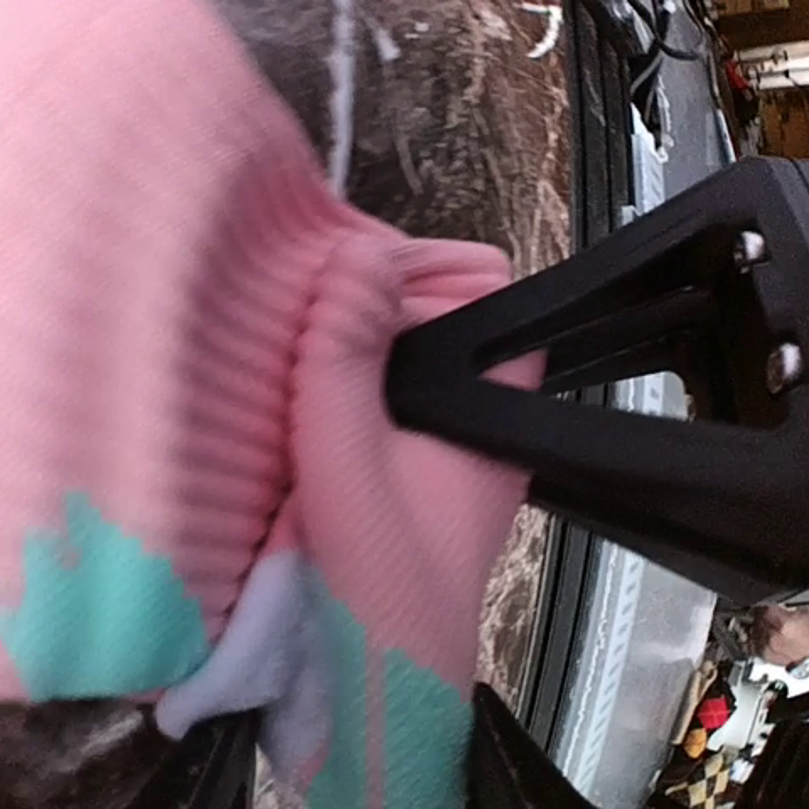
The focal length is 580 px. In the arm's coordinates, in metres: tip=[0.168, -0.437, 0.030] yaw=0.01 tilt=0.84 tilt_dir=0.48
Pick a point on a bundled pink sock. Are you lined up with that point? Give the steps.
Bundled pink sock: pixel (113, 471)
Spot straight below the gripper: (285, 677)
Gap right in the image ≈ -0.036 m
Gap up in the image ≈ 0.048 m
Image right, in the arm's axes = (cos(yaw), sin(yaw)) = (cos(0.01), sin(0.01)) = (1.000, 0.010)
Image up, in the arm's axes = (-sin(yaw), cos(yaw)) = (-0.010, 1.000)
Move = gap right * image right + gap up * image up = -0.036 * (1.000, 0.010) + 0.048 * (-0.010, 1.000) = (-0.036, 0.048) m
Goal = tip + move = (0.168, -0.437) + (-0.036, 0.048) = (0.132, -0.389) m
Distance to move = sqrt((-0.036)^2 + 0.048^2) = 0.060 m
Lined up (within 0.02 m)? 0.060 >= 0.02, so no
